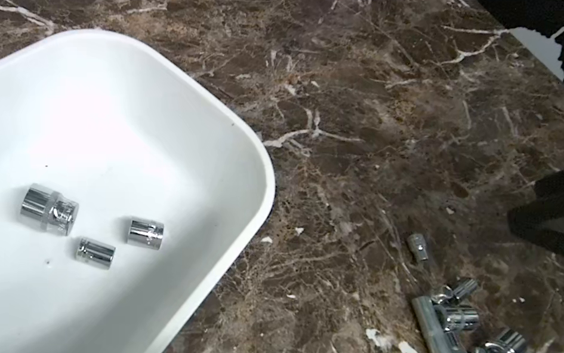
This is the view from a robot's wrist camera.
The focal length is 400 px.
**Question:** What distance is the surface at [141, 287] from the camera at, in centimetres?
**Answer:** around 22.2 centimetres

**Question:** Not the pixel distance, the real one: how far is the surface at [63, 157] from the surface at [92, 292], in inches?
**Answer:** around 3.6 inches

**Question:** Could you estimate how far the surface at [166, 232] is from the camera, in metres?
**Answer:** around 0.250 metres

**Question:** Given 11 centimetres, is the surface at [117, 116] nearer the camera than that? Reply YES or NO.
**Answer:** NO

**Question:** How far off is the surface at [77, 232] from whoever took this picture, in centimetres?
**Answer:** around 22.3 centimetres

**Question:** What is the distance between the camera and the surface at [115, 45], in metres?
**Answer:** around 0.243 metres

